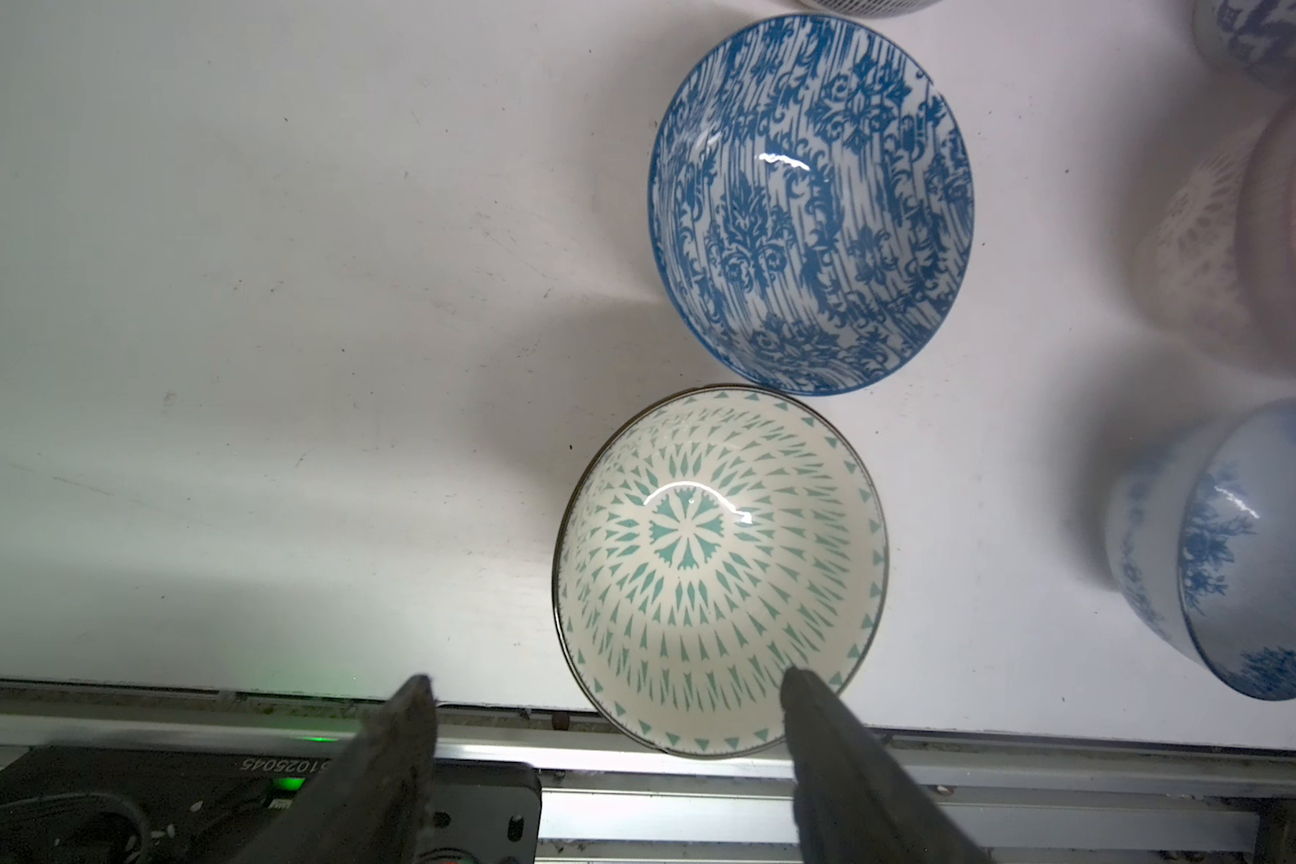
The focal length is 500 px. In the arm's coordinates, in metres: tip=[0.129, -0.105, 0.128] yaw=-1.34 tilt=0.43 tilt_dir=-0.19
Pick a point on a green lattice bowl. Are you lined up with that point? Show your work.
Green lattice bowl: pixel (721, 544)
Spot straight below the gripper: (580, 563)
Gap right in the picture: about 0.069 m
Gap up in the picture: about -0.014 m, ignoring height (the point only appears above the landing spot because of the viewpoint)
Picture right, in the arm's axes = (cos(yaw), sin(yaw)) = (cos(-1.34), sin(-1.34)) = (0.229, -0.973)
Picture up, in the arm's axes = (-sin(yaw), cos(yaw)) = (0.973, 0.229)
Move = gap right * picture right + gap up * picture up = 0.069 * (0.229, -0.973) + (-0.014) * (0.973, 0.229) = (0.002, -0.070) m
New position = tip + move = (0.129, -0.105) + (0.002, -0.070) = (0.131, -0.175) m
Distance to move = sqrt(0.002^2 + (-0.070)^2) = 0.070 m
Lined up (within 0.02 m)? 0.070 >= 0.02, so no
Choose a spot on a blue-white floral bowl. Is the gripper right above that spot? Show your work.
Blue-white floral bowl: pixel (810, 168)
Spot straight below the gripper: (580, 563)
Gap right in the picture: about 0.103 m
Gap up in the picture: about 0.135 m
Picture right, in the arm's axes = (cos(yaw), sin(yaw)) = (cos(-1.34), sin(-1.34)) = (0.229, -0.973)
Picture up, in the arm's axes = (-sin(yaw), cos(yaw)) = (0.973, 0.229)
Move = gap right * picture right + gap up * picture up = 0.103 * (0.229, -0.973) + 0.135 * (0.973, 0.229) = (0.155, -0.069) m
New position = tip + move = (0.129, -0.105) + (0.155, -0.069) = (0.284, -0.174) m
Distance to move = sqrt(0.155^2 + (-0.069)^2) = 0.170 m
Lined up (within 0.02 m)? 0.170 >= 0.02, so no
